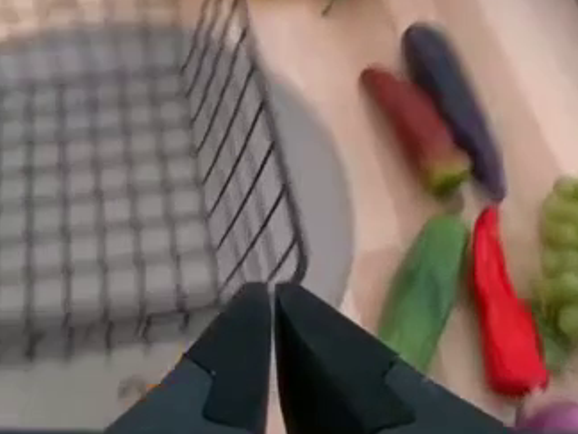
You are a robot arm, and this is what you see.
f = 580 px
What depth would a depth sensor at the camera report for point [270, 263] in centimeters? Format: JSON
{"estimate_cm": 41.2}

what depth is point [239, 268] at
Give it in centimeters. Format: JSON
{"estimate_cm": 40.5}

Distance of point [33, 261] relative to point [452, 36] in centimeters? Format: JSON
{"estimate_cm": 41.0}

please estimate depth for point [156, 399]
Give it in centimeters. Format: JSON
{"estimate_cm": 6.0}

depth of point [452, 36]
Give it in centimeters. Format: JSON
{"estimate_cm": 54.2}

please estimate depth for point [384, 122]
Give it in centimeters. Format: JSON
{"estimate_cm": 48.5}

How far away does point [33, 261] sit from the point where this was shot in centimeters? Format: JSON
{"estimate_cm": 38.4}

